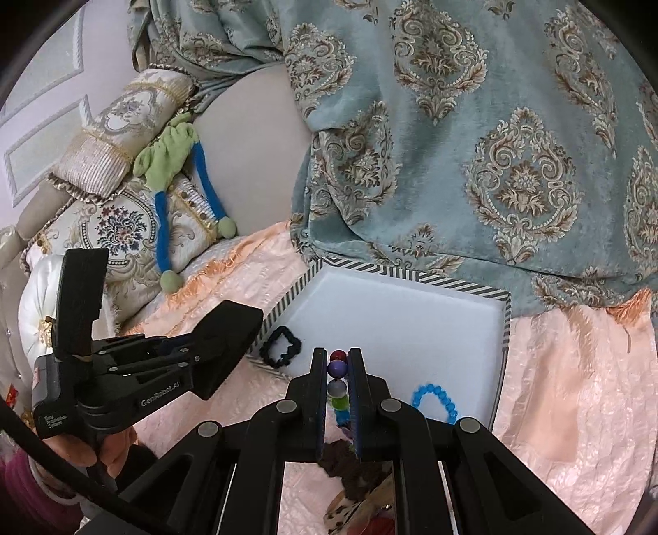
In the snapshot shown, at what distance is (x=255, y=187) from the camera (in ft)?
2.214

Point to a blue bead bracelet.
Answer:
[436, 401]

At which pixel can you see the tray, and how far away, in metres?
[411, 284], 0.390 metres

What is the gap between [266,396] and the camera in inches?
12.15

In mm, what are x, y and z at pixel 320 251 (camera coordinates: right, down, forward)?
(-22, -83, 516)

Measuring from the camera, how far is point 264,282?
0.507m

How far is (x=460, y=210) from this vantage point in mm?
370

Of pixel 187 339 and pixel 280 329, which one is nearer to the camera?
pixel 187 339

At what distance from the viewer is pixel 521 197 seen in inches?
11.87

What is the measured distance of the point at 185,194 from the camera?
0.721 meters

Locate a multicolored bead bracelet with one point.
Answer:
[337,373]

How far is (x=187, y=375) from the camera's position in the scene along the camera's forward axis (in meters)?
0.146

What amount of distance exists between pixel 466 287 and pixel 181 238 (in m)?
0.772

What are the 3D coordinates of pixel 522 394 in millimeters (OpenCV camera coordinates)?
(231, 124, 223)

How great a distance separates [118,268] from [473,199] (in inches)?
33.62

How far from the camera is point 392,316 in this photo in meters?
0.366

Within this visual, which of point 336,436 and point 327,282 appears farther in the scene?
point 327,282

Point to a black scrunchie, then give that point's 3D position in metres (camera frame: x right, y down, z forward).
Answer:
(282, 346), at (-0.073, 0.082, 0.369)

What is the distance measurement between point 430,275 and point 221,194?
0.731m

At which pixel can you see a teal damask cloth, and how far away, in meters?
(473,144), 0.316 meters

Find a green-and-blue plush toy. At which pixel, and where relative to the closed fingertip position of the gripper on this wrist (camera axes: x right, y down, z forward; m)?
[166, 154], offset (-0.562, -0.504, 0.506)

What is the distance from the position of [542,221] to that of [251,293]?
55.3 centimetres

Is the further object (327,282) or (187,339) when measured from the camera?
(327,282)
